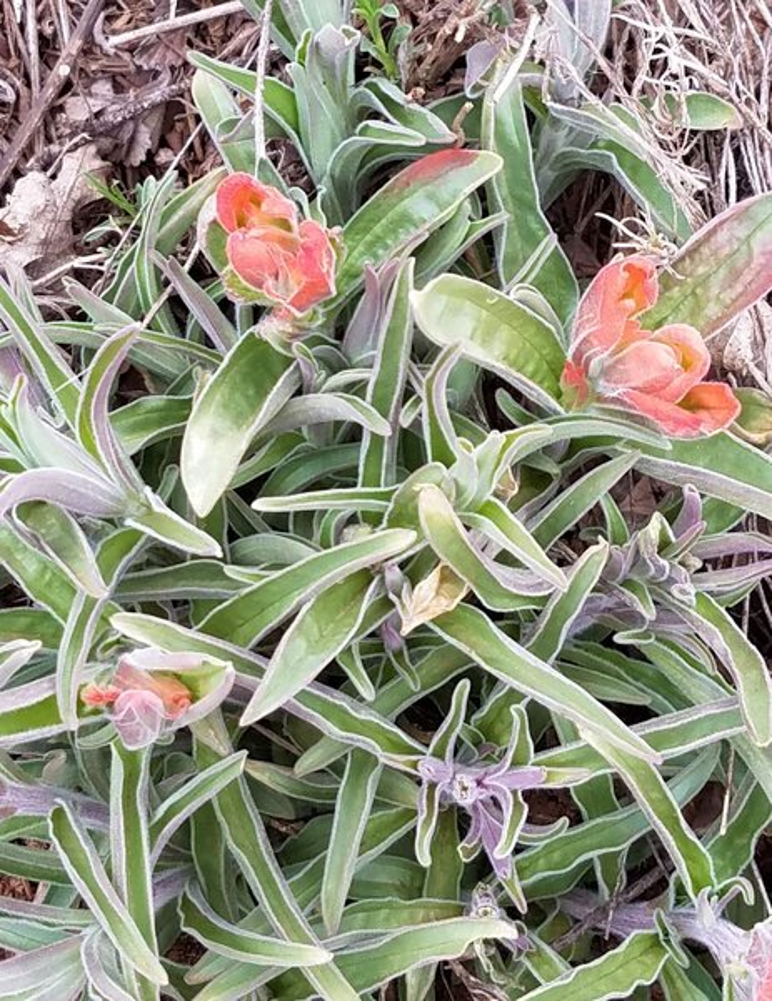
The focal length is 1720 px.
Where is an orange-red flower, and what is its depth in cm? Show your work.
Position in the image: (642, 357)
Opposite edges: (586, 292), (711, 432)
Size in pixels = √((711 - 586)² + (432 - 292)²) = 188 px
Physical size ≈ 3.4 cm
Depth = focal length × physical size / size in pixels = 1720 × 3.4 / 188 = 31.1 cm
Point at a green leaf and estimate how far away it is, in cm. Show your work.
Position in the image: (310, 703)
Opposite edges: (110, 619), (421, 746)
Size in pixels = √((421 - 110)² + (746 - 619)²) = 336 px
Physical size ≈ 6.5 cm
Depth = focal length × physical size / size in pixels = 1720 × 6.5 / 336 = 33.3 cm
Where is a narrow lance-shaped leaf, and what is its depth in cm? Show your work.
Position in the image: (522, 204)
Opposite edges: (492, 84), (562, 321)
Size in pixels = √((562 - 492)² + (321 - 84)²) = 247 px
Physical size ≈ 5.3 cm
Depth = focal length × physical size / size in pixels = 1720 × 5.3 / 247 = 36.9 cm
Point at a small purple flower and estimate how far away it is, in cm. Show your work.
Position in the image: (484, 801)
Opposite edges: (449, 758), (511, 873)
Size in pixels = √((511 - 449)² + (873 - 758)²) = 131 px
Physical size ≈ 2.5 cm
Depth = focal length × physical size / size in pixels = 1720 × 2.5 / 131 = 32.8 cm
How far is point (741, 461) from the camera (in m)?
0.342
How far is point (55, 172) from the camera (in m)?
0.428
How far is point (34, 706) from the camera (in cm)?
32.1
